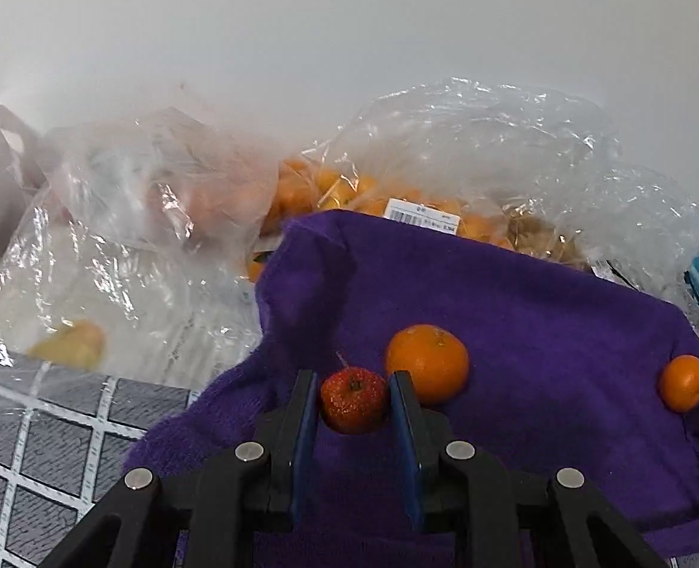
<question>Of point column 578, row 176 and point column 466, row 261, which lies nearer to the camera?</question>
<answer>That would be point column 466, row 261.</answer>
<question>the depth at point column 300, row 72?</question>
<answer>Point column 300, row 72 sits about 307 millimetres away.</answer>
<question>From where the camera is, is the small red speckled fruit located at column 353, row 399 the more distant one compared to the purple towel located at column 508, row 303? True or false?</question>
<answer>False</answer>
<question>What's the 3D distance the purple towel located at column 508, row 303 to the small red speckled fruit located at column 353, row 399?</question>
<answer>Somewhere around 182 millimetres.</answer>
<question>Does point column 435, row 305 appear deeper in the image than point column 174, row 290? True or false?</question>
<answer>True</answer>
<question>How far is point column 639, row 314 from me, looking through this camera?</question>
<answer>It's roughly 239 millimetres from the lens.</answer>
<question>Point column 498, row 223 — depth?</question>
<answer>Its depth is about 295 millimetres.</answer>
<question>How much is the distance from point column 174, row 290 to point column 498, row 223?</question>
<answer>approx 256 millimetres</answer>
